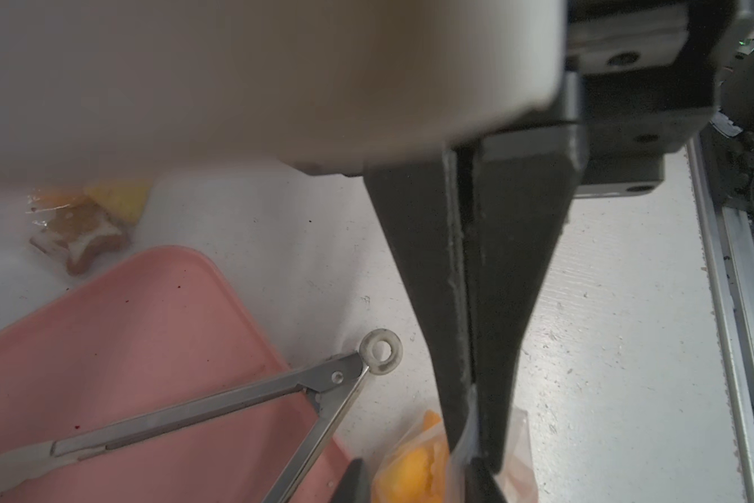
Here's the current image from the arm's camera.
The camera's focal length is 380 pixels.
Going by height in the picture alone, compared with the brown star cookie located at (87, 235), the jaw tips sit lower.
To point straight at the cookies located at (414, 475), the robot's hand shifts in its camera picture down.
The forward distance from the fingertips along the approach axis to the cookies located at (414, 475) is 5 centimeters.
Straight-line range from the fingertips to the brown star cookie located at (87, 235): 23 centimeters.
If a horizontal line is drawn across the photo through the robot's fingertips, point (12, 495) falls below it.
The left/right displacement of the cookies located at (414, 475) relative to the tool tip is 1 centimeter right.
